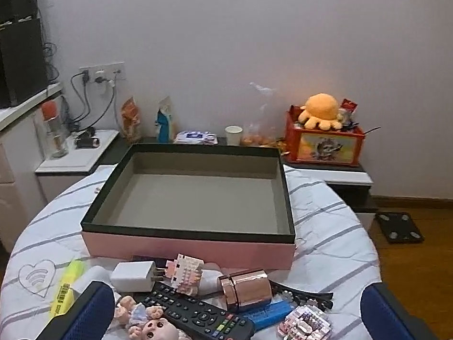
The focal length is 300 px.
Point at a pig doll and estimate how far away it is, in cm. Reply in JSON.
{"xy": [153, 328], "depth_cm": 26.8}
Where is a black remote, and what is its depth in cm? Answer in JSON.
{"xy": [201, 316], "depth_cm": 29.0}
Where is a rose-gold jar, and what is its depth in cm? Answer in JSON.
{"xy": [245, 290], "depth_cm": 30.6}
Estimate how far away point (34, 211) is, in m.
1.094
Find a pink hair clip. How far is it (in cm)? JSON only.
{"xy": [304, 328], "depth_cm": 28.0}
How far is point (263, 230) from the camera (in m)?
0.432
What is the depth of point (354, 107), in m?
1.251
